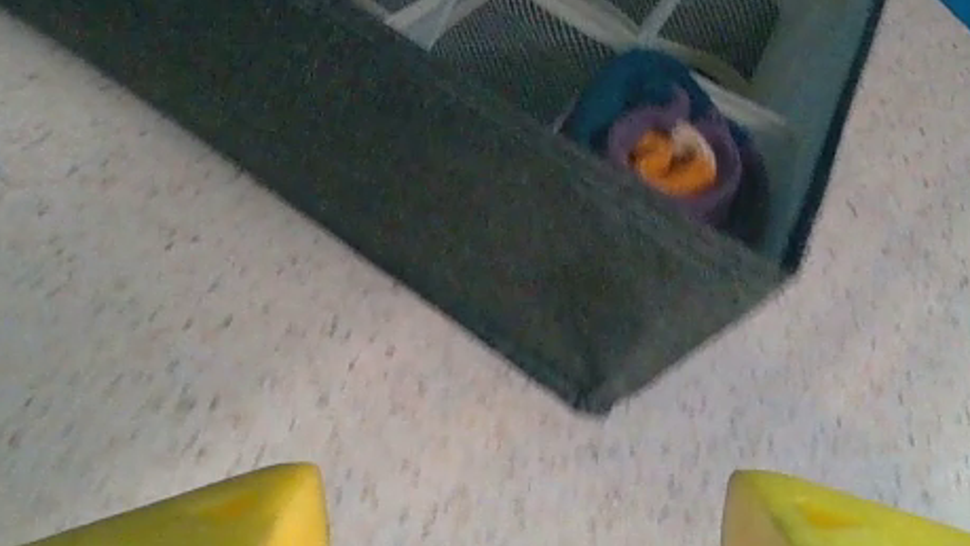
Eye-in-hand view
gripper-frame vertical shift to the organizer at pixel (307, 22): 2.0 cm up.
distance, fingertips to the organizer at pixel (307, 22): 15.1 cm.
